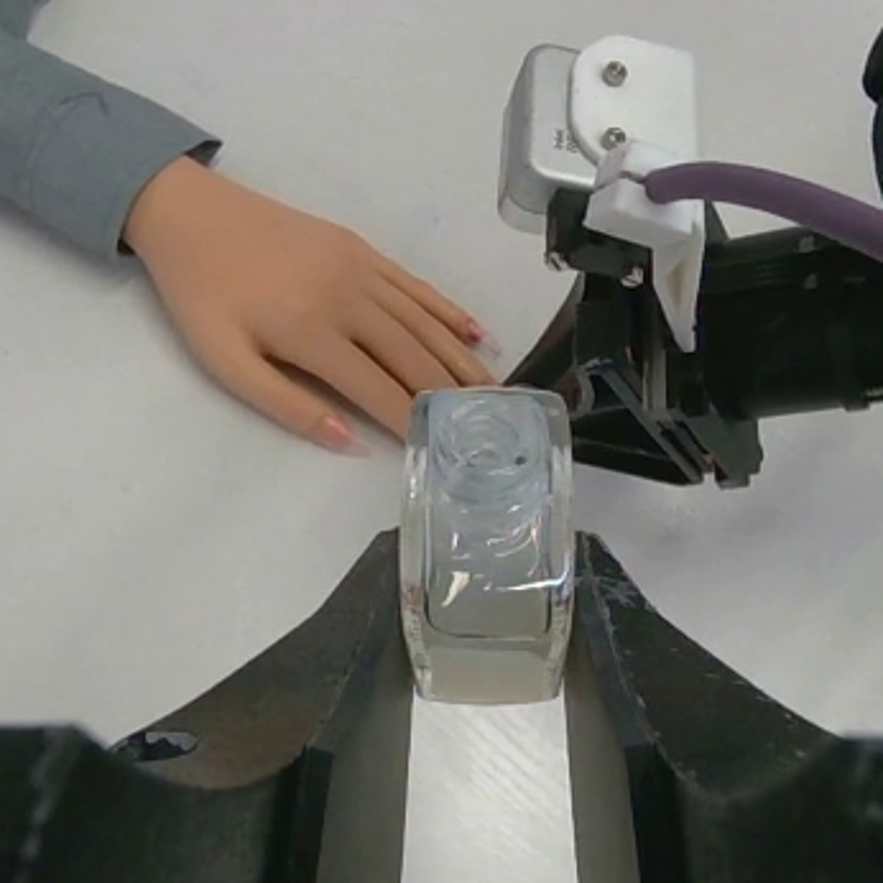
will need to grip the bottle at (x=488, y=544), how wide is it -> 0.8 inches
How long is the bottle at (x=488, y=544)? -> 1.6 inches
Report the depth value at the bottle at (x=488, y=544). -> 4.7 inches
